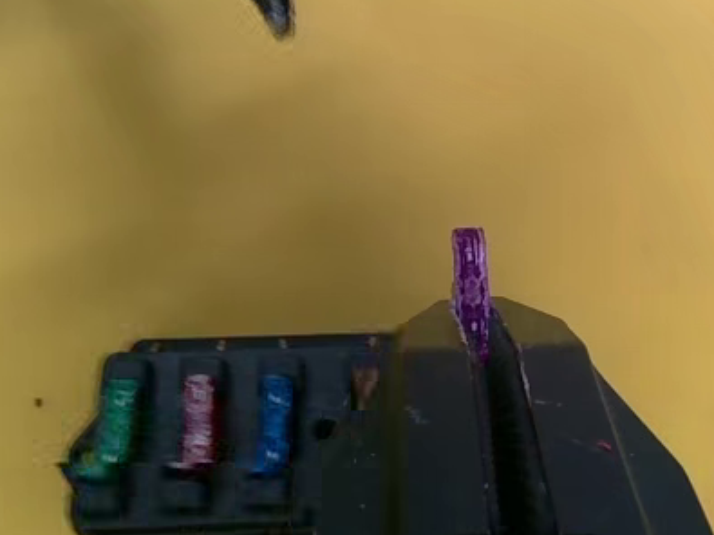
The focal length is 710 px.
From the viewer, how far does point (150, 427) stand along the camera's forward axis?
139mm

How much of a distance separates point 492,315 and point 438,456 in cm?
3.3

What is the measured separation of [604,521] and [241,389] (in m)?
0.093

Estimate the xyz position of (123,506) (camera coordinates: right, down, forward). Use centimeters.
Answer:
(-4.3, 4.4, 13.4)

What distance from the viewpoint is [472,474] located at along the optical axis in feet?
0.205

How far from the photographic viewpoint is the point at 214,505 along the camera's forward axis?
134 mm

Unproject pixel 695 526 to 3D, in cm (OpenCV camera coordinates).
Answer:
(3.0, 2.3, 6.1)

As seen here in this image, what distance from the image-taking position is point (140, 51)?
205 mm

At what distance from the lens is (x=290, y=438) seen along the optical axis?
0.135 metres

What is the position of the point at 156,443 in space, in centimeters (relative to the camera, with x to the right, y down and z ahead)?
(-3.8, 3.3, 13.8)

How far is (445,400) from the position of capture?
7.0cm

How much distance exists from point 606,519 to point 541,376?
0.017 metres

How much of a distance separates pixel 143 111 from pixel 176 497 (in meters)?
0.110

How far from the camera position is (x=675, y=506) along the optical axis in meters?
0.062

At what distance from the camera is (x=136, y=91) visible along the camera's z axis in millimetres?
200

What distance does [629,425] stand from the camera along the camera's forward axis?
0.069m
